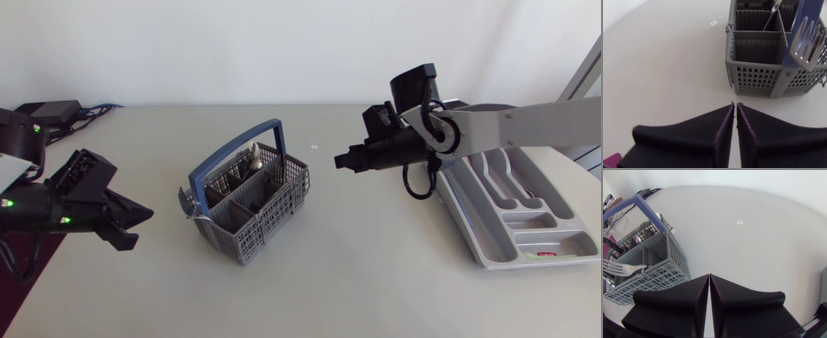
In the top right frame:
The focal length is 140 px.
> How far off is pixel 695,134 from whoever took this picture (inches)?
Looks like 1.9 in.
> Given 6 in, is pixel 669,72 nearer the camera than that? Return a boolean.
false
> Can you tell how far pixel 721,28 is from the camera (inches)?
It's about 13.5 in away.
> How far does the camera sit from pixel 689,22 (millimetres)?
That's 378 mm.
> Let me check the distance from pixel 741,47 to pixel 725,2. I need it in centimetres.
25.4 cm
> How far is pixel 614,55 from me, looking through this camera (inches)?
I'd estimate 15.6 in.
